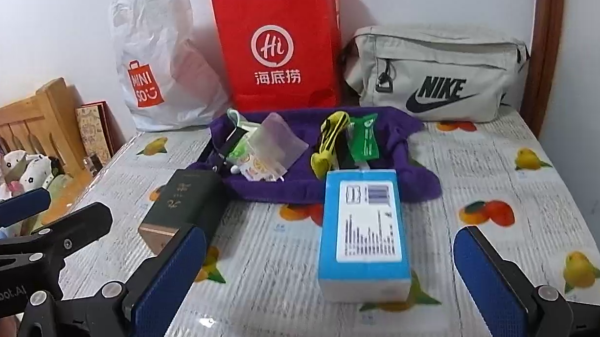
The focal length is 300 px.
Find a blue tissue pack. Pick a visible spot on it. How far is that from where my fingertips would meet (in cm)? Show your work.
Where the fingertips would meet: pixel (333, 224), depth: about 12.9 cm
Blue tissue pack: pixel (366, 235), depth: about 29.7 cm
Forward = object depth - fingertip depth = 29.7 - 12.9 = 16.8 cm
Right of the fingertips: about 3.5 cm
Down from the fingertips: about 5.9 cm
Straight-line distance = sqrt(forward^2 + right^2 + down^2) = sqrt(16.8^2 + 3.5^2 + 5.9^2) = 18.1 cm
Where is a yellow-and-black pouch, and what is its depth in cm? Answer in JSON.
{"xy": [332, 142], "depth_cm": 41.7}
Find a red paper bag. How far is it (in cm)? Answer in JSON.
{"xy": [278, 49], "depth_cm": 55.0}
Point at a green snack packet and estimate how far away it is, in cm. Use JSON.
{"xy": [366, 139], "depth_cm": 44.8}
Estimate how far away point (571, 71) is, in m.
0.500
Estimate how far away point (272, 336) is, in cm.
25.8
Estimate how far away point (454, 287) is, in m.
0.288
